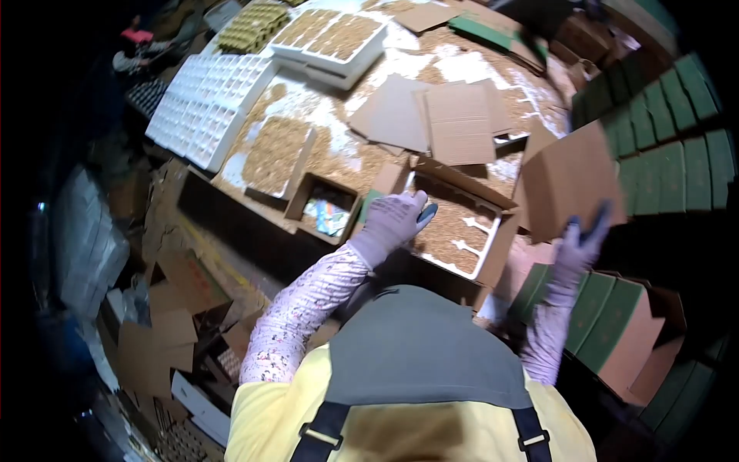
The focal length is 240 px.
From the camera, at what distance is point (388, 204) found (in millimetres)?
376

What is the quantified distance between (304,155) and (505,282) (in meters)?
0.74

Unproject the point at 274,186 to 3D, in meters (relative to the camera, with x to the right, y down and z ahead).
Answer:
(-0.325, -0.139, 0.618)

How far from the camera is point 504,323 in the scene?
2.215 ft

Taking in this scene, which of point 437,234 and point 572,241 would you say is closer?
point 572,241

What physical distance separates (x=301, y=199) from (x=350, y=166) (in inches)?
7.04

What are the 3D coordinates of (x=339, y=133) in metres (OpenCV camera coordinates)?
(-0.150, -0.322, 0.689)

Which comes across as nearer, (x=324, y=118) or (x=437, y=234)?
(x=437, y=234)

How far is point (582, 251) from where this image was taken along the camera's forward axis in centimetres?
27.2

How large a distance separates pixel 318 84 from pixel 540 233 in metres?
0.81

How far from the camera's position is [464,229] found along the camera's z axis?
52.6cm

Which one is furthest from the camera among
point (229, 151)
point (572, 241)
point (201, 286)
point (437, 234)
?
point (201, 286)

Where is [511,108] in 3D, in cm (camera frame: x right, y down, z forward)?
(40.1, -40.4, 60.2)

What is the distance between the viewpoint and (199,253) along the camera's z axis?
136.4 cm

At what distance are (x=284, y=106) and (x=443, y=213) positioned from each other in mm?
655

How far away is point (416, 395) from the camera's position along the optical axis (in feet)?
0.62

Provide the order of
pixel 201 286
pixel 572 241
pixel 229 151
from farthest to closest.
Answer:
1. pixel 201 286
2. pixel 229 151
3. pixel 572 241

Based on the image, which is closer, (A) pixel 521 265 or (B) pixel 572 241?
(B) pixel 572 241

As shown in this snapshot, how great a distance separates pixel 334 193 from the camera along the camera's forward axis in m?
0.66

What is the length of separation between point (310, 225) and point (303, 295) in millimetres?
363

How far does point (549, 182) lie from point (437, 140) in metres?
0.37

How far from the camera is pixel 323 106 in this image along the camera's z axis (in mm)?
688

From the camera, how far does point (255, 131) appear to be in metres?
0.70
